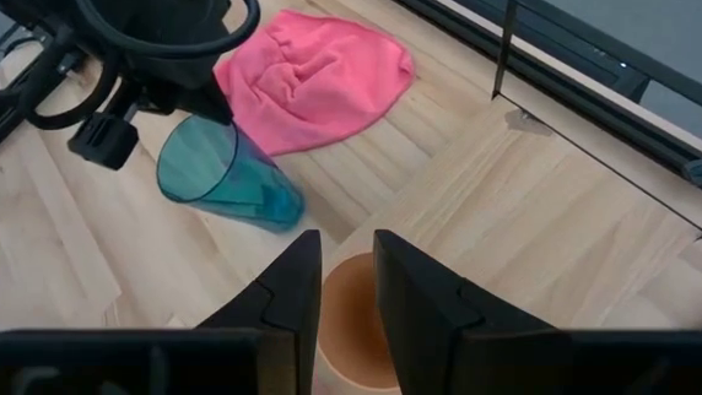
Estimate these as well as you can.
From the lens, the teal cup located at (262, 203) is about 38.6 cm away.
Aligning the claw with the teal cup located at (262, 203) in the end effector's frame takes 6.1 cm to the left and 10.3 cm down.
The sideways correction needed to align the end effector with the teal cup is 6.1 cm to the left.
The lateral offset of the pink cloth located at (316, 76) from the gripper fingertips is 1.0 cm to the left.
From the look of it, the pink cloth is 49.0 cm from the camera.
